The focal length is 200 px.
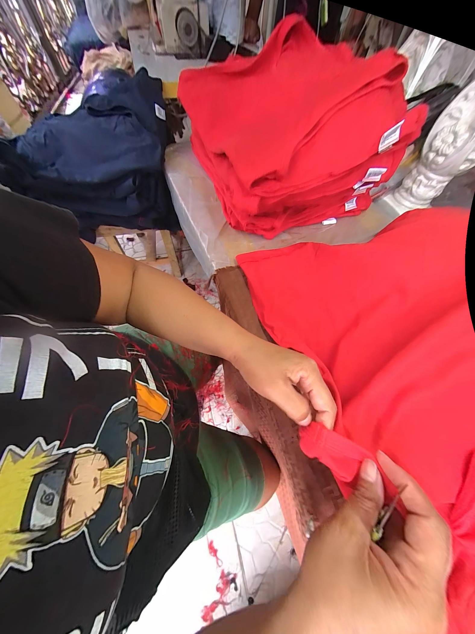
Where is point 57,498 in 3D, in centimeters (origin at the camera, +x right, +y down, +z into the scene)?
(-11.1, 11.2, 12.4)

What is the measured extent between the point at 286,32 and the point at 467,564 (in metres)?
0.950

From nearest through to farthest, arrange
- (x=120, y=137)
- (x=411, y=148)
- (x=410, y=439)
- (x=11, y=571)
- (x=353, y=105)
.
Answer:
1. (x=11, y=571)
2. (x=410, y=439)
3. (x=353, y=105)
4. (x=411, y=148)
5. (x=120, y=137)

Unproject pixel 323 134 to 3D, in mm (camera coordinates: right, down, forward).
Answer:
(153, -323, 354)

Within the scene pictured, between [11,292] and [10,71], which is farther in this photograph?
[10,71]

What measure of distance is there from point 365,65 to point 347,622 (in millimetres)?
661

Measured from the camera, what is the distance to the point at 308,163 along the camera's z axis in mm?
352

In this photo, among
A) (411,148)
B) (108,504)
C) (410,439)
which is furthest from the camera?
(411,148)

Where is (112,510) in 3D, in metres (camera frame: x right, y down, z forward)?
(-0.094, 0.146, 0.151)

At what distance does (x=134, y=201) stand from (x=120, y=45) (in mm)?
916

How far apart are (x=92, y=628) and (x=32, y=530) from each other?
74mm

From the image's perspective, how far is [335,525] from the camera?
0.141 m

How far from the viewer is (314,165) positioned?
357mm

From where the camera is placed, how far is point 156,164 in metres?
0.588

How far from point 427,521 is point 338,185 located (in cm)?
49.1

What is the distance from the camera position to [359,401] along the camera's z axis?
20.1cm

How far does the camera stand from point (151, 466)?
0.217 meters

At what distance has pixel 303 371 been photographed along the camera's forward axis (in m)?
0.185

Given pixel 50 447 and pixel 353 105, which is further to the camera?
pixel 353 105

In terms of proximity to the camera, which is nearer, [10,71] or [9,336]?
[9,336]

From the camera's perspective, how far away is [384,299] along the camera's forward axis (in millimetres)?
300

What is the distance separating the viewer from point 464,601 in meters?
0.212

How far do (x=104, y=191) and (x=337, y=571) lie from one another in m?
0.888
